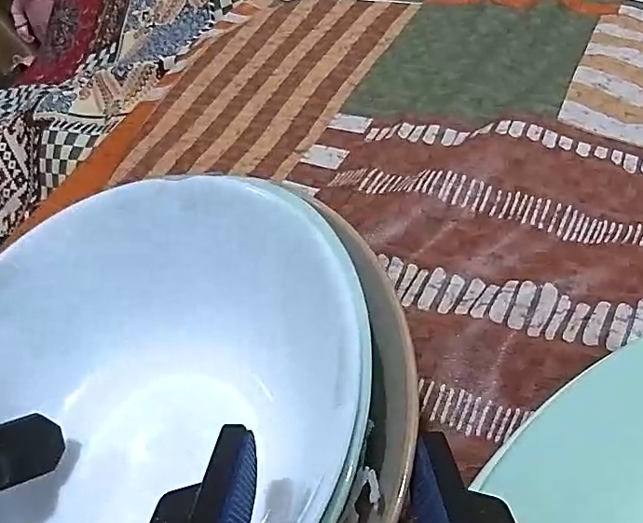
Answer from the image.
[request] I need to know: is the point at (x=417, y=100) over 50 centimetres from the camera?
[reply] no
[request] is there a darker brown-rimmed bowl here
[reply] yes
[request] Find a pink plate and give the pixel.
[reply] pink plate not visible
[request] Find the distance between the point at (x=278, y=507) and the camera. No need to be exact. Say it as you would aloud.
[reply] thirteen centimetres
